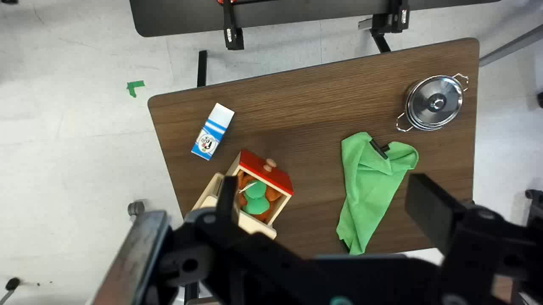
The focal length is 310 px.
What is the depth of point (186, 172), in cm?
66.0
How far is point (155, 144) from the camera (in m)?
1.368
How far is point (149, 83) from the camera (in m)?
1.280
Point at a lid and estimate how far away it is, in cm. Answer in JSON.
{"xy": [434, 98], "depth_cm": 57.7}
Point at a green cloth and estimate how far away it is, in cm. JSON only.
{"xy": [374, 174], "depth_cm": 63.9}
